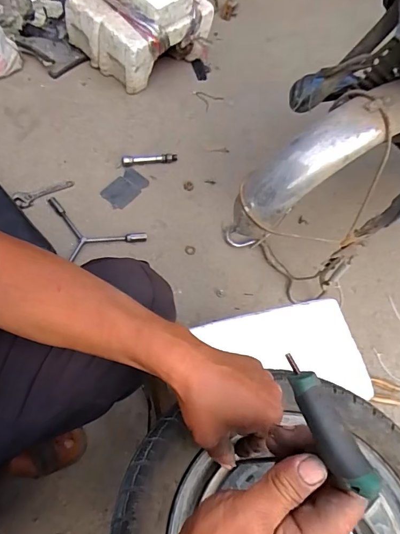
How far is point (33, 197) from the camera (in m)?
0.92
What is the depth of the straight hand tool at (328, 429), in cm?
23.8
